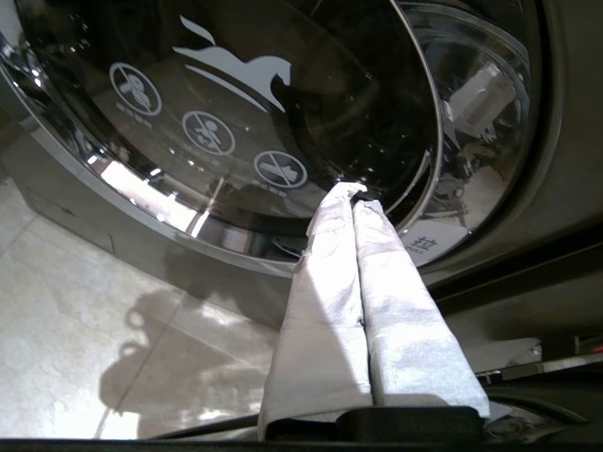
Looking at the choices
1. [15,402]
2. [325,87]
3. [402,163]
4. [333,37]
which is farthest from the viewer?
[15,402]

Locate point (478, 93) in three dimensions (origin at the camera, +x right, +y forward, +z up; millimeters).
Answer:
(104, 239, 78)

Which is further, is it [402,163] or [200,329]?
[200,329]

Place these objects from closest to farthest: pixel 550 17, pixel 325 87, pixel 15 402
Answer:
1. pixel 550 17
2. pixel 325 87
3. pixel 15 402

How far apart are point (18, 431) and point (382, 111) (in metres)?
0.815

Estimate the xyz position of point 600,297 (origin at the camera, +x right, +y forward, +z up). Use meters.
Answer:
(0.300, 0.403, -0.072)

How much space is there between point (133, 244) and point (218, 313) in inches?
9.83

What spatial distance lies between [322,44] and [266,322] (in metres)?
0.726

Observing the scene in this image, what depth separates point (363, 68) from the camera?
25.1 cm

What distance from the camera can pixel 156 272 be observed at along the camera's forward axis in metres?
0.836

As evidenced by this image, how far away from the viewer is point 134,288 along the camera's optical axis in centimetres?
85.8

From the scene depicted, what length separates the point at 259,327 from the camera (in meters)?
0.907

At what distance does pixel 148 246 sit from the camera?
71.8 centimetres

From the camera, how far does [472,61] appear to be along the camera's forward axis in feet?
0.743

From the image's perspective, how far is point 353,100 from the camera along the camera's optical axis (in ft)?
0.896

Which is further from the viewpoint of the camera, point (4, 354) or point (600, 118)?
point (4, 354)

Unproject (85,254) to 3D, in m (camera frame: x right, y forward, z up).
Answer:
(-0.443, 0.854, -0.058)

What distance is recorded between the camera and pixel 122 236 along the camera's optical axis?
0.723m

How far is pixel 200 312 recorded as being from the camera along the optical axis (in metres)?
0.881

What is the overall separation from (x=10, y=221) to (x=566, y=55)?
0.951 m

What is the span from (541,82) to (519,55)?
0.084 ft

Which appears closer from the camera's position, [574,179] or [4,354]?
[574,179]

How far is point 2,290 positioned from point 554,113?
2.997 feet
